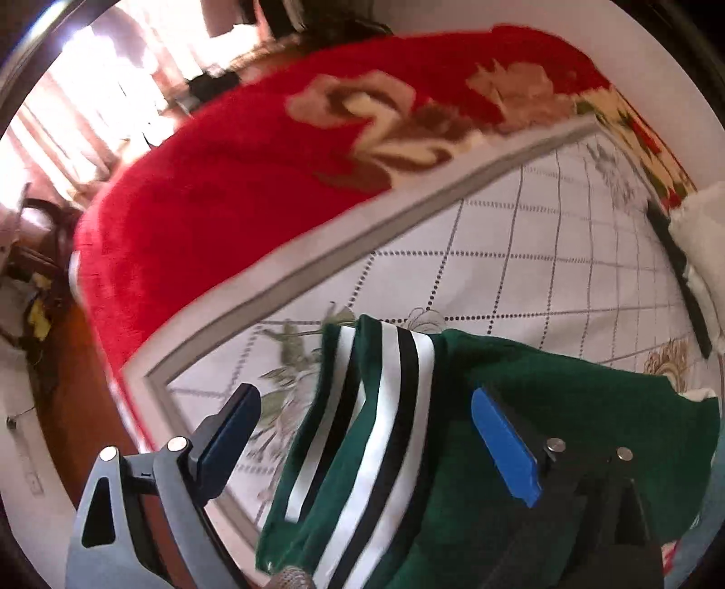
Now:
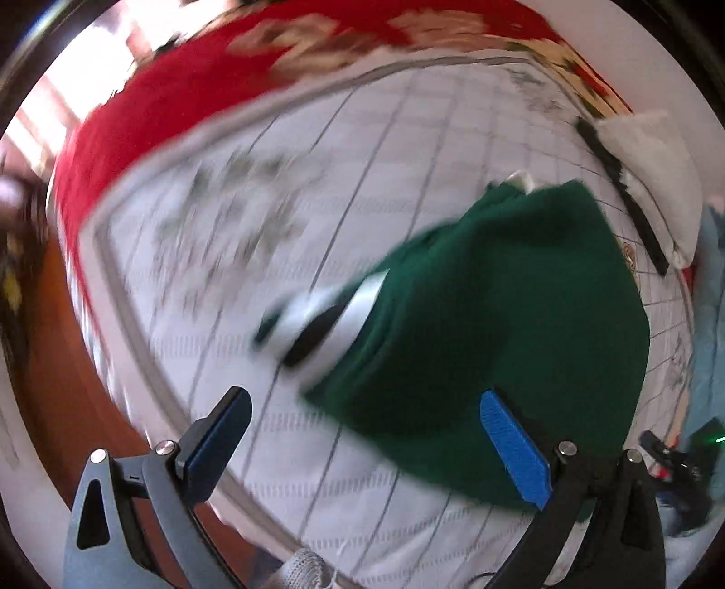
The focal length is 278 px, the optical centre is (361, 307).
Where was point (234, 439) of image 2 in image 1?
on the gripper
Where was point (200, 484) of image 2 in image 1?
on the gripper
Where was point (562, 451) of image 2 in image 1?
on the gripper
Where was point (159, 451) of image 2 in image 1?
on the gripper
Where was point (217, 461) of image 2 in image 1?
on the gripper
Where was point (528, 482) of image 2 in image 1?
on the gripper
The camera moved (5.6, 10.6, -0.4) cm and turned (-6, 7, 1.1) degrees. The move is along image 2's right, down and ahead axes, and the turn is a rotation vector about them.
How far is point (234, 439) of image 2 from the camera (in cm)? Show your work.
Match in image 1: it moves with the camera, so can't triangulate
Estimated depth ≈ 8.5 cm
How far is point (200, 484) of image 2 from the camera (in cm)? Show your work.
Match in image 1: it moves with the camera, so can't triangulate
Estimated depth ≈ 6.0 cm
